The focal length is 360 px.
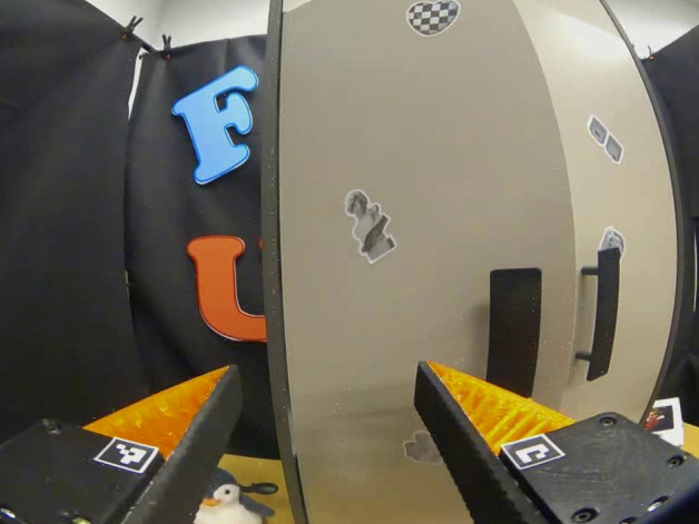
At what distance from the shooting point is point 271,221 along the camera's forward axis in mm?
337

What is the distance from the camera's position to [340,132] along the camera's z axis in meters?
0.295

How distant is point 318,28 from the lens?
295 millimetres

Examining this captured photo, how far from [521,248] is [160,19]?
1.971 m

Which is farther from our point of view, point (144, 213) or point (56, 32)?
point (144, 213)

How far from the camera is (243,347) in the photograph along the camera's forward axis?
0.927 metres

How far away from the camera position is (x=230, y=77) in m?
0.864

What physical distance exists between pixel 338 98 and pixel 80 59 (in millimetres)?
808

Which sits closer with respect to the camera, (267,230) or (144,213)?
(267,230)

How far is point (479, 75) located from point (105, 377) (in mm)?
1001

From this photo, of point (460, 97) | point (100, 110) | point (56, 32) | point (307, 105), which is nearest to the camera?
point (460, 97)

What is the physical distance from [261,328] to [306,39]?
2.628 feet

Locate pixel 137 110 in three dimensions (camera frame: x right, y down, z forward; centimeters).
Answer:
(-64.2, -49.6, 83.9)

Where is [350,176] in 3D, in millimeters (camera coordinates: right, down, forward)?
(1, -83, 295)

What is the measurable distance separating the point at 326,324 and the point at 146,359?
861 millimetres

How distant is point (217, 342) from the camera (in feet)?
3.019

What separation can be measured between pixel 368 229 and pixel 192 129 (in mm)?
854

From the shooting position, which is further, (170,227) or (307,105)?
(170,227)

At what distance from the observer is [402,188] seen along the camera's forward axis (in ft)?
0.888

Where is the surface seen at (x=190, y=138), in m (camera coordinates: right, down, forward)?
(-0.464, -0.397, 0.902)

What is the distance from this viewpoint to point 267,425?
3.084ft

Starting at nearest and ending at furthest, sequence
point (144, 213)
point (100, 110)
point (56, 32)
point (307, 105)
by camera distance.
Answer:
point (307, 105)
point (56, 32)
point (100, 110)
point (144, 213)

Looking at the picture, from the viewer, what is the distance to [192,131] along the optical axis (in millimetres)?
885
